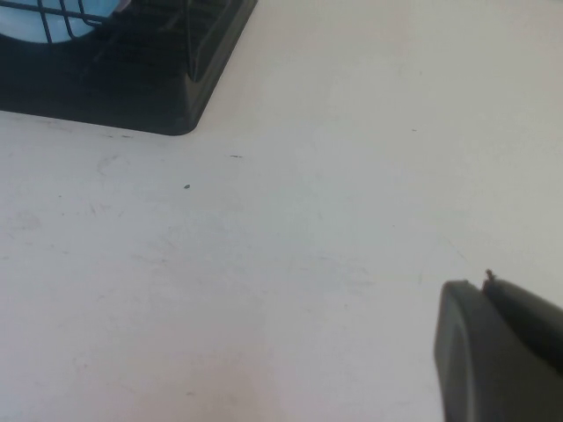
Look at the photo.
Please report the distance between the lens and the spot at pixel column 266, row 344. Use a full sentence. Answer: The spot at pixel column 266, row 344 is at a depth of 26 cm.
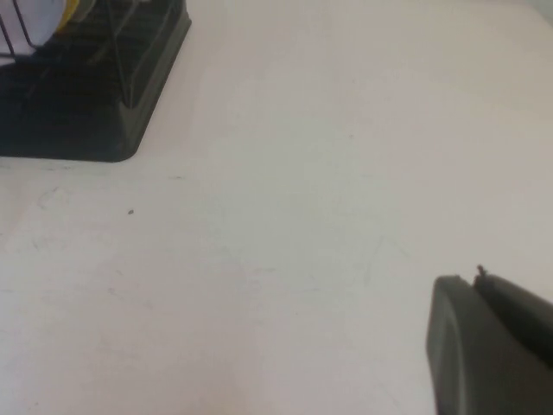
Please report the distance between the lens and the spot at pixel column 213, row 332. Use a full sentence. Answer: The spot at pixel column 213, row 332 is at a depth of 26 cm.
